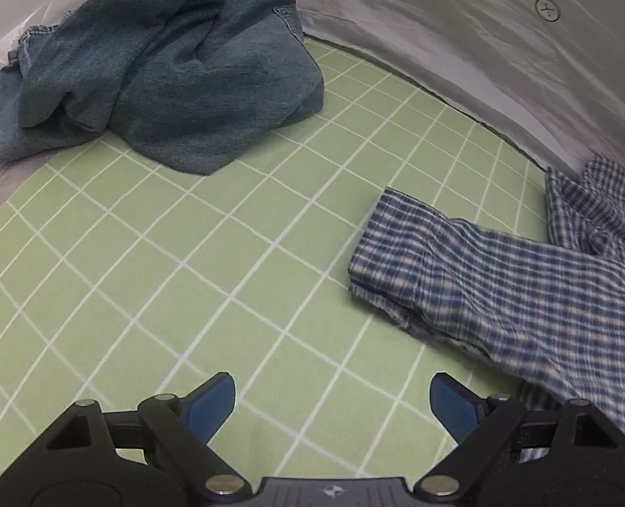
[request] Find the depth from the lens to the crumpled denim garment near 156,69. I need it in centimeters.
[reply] 22.5 cm
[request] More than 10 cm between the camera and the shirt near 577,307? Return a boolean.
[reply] True
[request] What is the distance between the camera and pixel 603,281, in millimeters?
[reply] 206 mm
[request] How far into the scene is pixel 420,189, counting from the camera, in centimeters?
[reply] 28.8 cm
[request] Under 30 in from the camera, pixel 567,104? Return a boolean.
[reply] True
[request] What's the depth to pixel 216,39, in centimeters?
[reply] 28.2 cm
